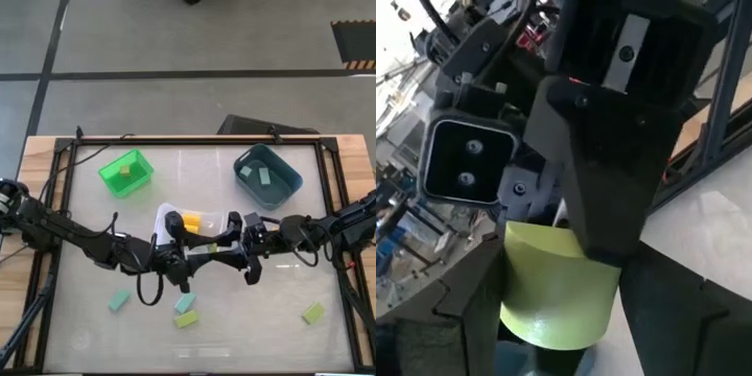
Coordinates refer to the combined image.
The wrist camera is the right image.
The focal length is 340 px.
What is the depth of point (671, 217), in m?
0.500
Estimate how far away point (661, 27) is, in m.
0.130
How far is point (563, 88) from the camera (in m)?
0.132
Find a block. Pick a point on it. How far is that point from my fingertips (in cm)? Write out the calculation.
Where the fingertips would meet: at (561, 250), depth ≈ 11.0 cm
Block: at (553, 287), depth ≈ 9.7 cm
Ahead = object depth - fingertip depth = 9.7 - 11.0 = -1.3 cm
Right of the fingertips ≈ -0.4 cm
Down from the fingertips ≈ 0.9 cm
Distance = sqrt(ahead^2 + right^2 + down^2) = sqrt((-1.3)^2 + (-0.4)^2 + 0.9^2) = 1.6 cm
